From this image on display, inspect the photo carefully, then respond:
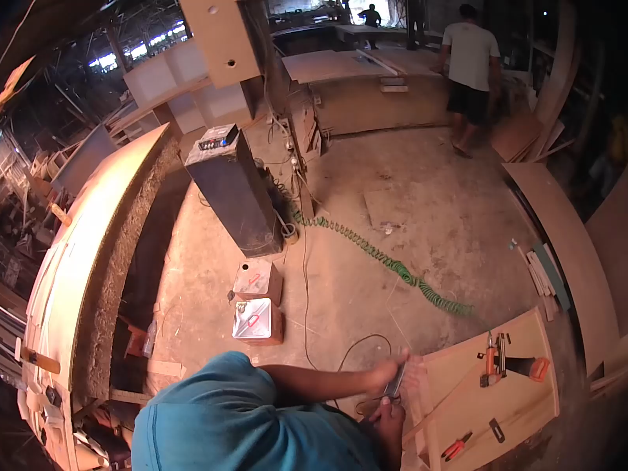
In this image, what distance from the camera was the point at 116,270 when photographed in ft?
3.64

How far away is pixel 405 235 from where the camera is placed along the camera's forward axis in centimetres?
164.8

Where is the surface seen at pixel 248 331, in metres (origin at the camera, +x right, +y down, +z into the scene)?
(-0.347, 0.510, 1.176)

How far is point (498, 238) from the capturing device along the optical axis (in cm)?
151.6

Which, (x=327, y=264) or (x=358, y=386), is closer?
(x=358, y=386)

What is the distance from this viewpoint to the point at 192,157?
1066mm

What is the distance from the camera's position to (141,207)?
1456 millimetres

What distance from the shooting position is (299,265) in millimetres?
1647

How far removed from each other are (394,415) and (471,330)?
3.695 feet

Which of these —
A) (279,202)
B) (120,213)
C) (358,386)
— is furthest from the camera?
(279,202)

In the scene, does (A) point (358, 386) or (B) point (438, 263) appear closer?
(A) point (358, 386)

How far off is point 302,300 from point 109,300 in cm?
123.8

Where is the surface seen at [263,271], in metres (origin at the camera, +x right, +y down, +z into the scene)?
(-0.298, 0.211, 1.395)

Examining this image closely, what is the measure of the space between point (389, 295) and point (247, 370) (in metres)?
1.27

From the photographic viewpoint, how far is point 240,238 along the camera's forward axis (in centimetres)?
154.7

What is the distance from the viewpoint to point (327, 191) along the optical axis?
2.00 metres

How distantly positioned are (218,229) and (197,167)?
947mm

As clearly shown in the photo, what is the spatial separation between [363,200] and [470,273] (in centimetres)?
100.1

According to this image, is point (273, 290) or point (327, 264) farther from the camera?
point (327, 264)

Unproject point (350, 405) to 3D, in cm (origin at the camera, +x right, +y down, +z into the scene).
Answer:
(20.2, 89.8, 103.6)

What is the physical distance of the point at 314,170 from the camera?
2155mm

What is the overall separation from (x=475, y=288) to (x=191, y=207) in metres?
2.47

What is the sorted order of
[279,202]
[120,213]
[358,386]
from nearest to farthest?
[358,386]
[120,213]
[279,202]
